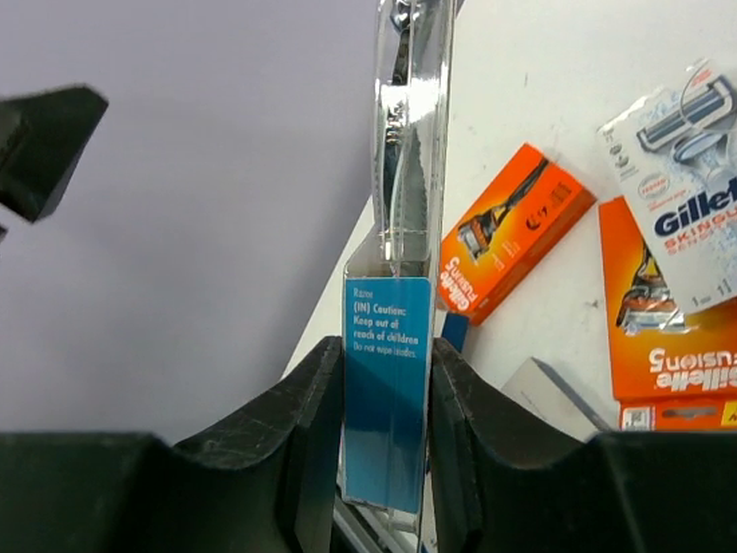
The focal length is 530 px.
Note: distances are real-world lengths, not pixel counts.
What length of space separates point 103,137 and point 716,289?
0.624 m

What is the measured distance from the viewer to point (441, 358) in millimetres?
120

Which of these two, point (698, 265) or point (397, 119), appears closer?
point (397, 119)

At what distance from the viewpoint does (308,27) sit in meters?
0.699

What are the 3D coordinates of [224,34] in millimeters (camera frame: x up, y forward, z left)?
(297, 647, 176)

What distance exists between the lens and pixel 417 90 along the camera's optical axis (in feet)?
0.395

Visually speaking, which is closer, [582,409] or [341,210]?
[582,409]

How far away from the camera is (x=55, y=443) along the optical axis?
34mm

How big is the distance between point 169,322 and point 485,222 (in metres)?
0.441

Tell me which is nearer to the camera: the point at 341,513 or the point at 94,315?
the point at 341,513

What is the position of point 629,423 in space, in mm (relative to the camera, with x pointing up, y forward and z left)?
(-110, 387, -195)

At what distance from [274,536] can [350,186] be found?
0.761 metres

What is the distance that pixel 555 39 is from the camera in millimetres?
604

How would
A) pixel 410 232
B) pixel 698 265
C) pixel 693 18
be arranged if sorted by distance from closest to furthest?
pixel 410 232, pixel 698 265, pixel 693 18

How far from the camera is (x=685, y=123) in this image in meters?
0.406

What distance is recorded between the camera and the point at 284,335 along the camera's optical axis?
82.1cm

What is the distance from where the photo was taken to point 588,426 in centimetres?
39.4

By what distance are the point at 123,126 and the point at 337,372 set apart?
604 mm

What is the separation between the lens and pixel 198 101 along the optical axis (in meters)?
0.655

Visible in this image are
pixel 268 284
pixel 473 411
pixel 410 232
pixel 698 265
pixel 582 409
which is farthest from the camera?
pixel 268 284

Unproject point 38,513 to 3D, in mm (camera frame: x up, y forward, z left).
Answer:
(-14, 31, 19)

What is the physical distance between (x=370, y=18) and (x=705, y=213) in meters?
0.547

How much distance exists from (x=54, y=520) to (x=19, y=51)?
0.669 metres
